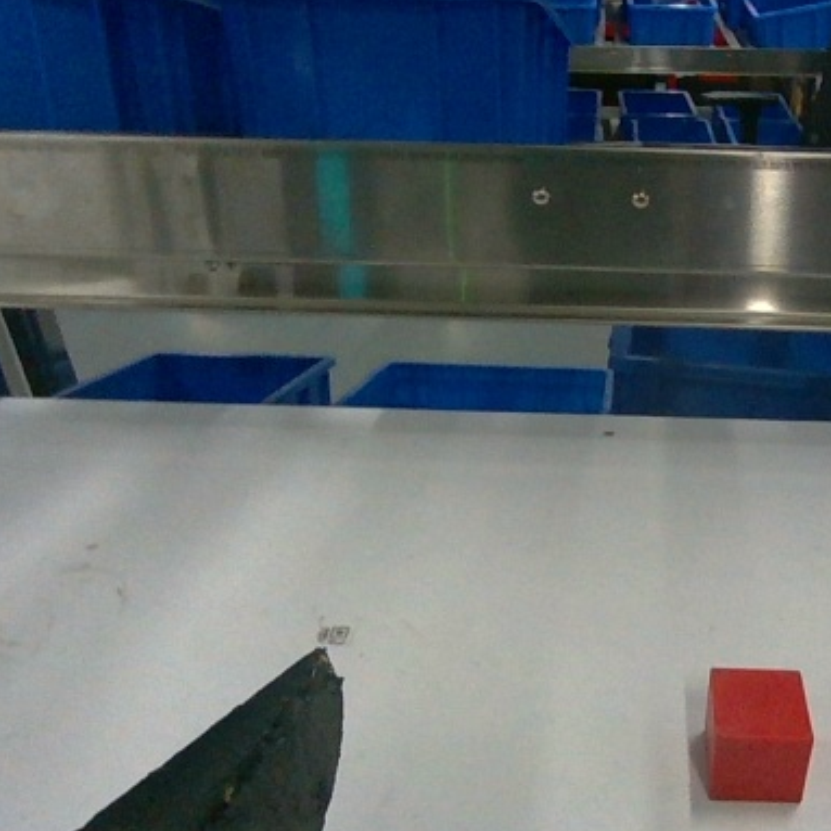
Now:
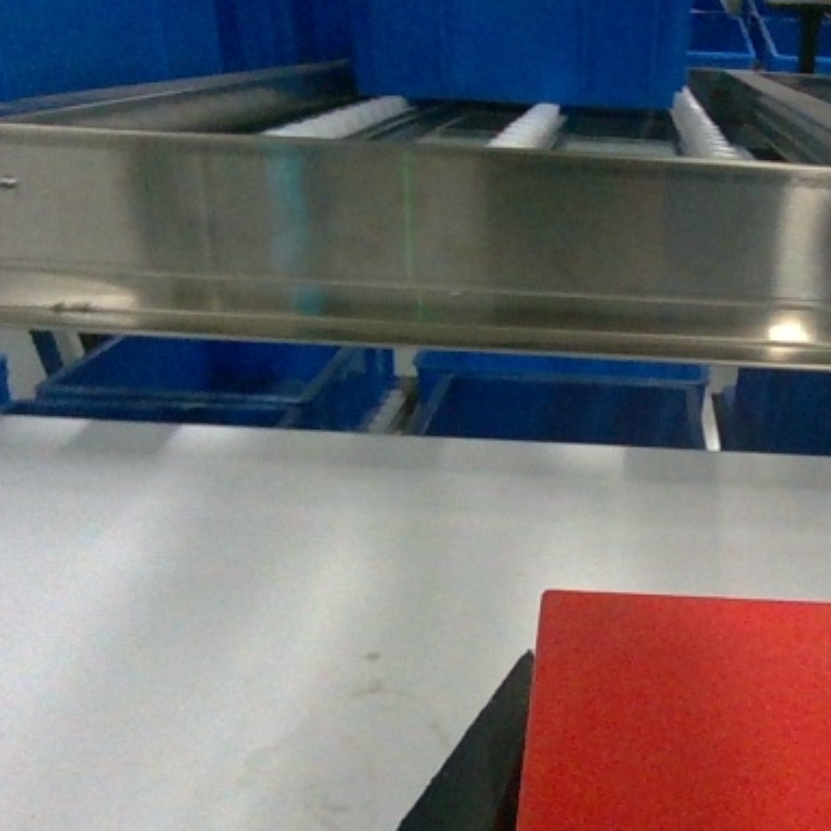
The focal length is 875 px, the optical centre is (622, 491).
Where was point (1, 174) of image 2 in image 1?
out of view
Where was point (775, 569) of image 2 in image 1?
[470, 489]
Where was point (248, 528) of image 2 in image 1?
[31, 465]
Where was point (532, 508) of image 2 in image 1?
[281, 450]
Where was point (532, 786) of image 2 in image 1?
on the gripper
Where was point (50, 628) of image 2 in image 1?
out of view
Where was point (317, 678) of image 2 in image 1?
[38, 560]
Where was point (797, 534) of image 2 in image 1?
[504, 466]
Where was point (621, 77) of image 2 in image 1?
[472, 130]
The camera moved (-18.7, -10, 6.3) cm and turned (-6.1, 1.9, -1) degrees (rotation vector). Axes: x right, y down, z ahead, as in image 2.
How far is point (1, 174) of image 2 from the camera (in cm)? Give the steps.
In image 1: out of view, so can't triangulate
Estimated depth ≈ 40.1 cm
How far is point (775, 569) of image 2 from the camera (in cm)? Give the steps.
In image 1: (470, 489)
Lens distortion: small
Without the rotation = (470, 489) rotated by (6.1, -1.9, 1) degrees = (440, 392)
Disparity in x = 440 − 775 = -335 px
Pixels from centre = 440 − 622 = -182 px
Depth = (focal length × move right − pixels from centre × move ahead) / disparity = (875 × (-18.7) − (-182) × 6.3) / (-335) = (-16362.5 − (-1146.6)) / (-335) = -15215.9 / (-335) = 45.4 cm
